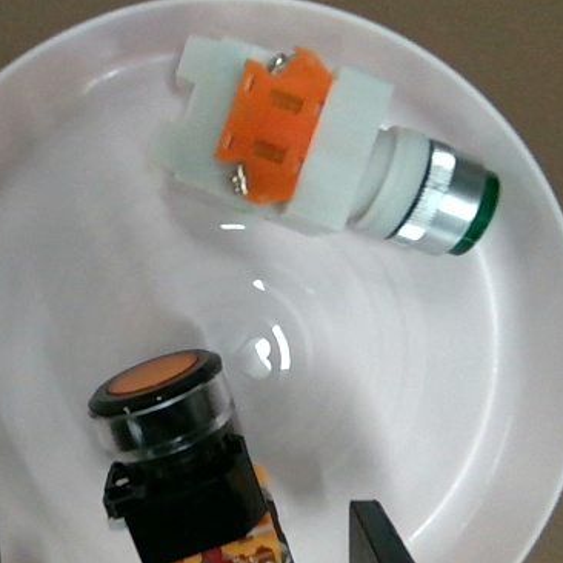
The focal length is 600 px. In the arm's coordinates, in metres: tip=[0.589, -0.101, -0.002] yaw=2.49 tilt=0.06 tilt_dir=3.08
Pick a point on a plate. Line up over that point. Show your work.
Plate: at (409, 379)
Going straight down, the gripper lands at: (173, 513)
Offset right in the image ≈ 0.067 m
Offset up in the image ≈ 0.036 m
Image right, in the arm's axes = (cos(yaw), sin(yaw)) = (cos(2.49), sin(2.49)) = (-0.795, 0.606)
Image up, in the arm's axes = (-sin(yaw), cos(yaw)) = (-0.606, -0.795)
Move = offset right × image right + offset up × image up = 0.067 × (-0.795, 0.606) + 0.036 × (-0.606, -0.795) = (-0.075, 0.012) m
Target = tip + move = (0.589, -0.101) + (-0.075, 0.012) = (0.514, -0.089) m
Distance to move = √((-0.075)² + 0.012²) = 0.076 m
Lined up already (within 0.02 m)? 0.076 ≥ 0.02, so no
